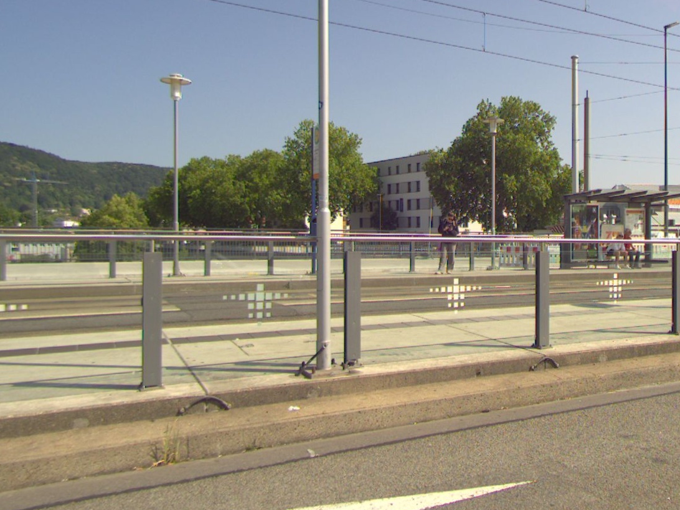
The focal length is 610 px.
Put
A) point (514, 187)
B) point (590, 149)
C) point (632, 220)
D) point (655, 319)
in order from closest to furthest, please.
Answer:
point (655, 319), point (632, 220), point (590, 149), point (514, 187)

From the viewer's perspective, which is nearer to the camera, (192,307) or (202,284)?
(192,307)

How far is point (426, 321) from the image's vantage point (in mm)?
6976

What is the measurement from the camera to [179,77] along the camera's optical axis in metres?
15.0

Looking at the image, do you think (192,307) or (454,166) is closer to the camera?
(192,307)

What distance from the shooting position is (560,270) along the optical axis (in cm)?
1620

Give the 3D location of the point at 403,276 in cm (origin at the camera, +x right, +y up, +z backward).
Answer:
(150, -48, -1443)

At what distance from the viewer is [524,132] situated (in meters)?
71.6

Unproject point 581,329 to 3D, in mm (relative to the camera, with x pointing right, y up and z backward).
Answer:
(2637, -796, -6463)

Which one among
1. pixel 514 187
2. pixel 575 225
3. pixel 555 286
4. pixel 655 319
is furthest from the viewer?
pixel 514 187

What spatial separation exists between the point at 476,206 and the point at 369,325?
2886 inches

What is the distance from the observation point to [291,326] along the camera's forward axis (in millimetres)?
6757

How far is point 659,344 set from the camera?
612cm

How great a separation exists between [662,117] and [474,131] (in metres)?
46.3

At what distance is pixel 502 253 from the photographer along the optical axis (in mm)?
25911

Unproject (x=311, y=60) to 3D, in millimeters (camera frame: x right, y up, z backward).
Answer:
(-210, 1443, -4758)

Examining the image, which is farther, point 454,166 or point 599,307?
point 454,166

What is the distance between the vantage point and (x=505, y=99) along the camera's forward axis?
76.2 meters

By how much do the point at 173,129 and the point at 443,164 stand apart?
6356 centimetres

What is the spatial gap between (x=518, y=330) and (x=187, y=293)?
680cm

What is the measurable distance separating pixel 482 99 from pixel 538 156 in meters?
11.4

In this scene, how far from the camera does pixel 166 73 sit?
14754 mm

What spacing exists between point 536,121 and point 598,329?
74901 millimetres
